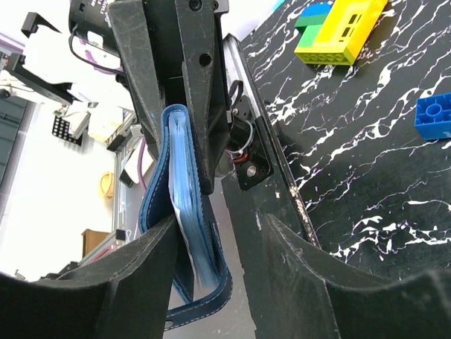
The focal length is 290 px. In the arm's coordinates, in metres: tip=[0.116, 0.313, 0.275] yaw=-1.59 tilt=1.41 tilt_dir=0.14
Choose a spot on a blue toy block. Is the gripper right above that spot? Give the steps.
Blue toy block: at (436, 122)
Spot straight below the gripper: (219, 220)
Gap right in the image ≈ 0.088 m
Gap up in the image ≈ 0.134 m
Image right, in the arm's axes = (cos(yaw), sin(yaw)) = (cos(-1.59), sin(-1.59)) = (-0.019, -1.000)
Image up, in the arm's axes = (-sin(yaw), cos(yaw)) = (1.000, -0.019)
Move = gap right · image right + gap up · image up = 0.088 · (-0.019, -1.000) + 0.134 · (1.000, -0.019) = (0.132, -0.091) m
Goal = tip + move = (0.116, 0.313) + (0.132, -0.091) = (0.248, 0.222) m
Length of the move = √(0.132² + (-0.091)²) = 0.160 m
Lined up (within 0.02 m)? 0.160 ≥ 0.02, so no
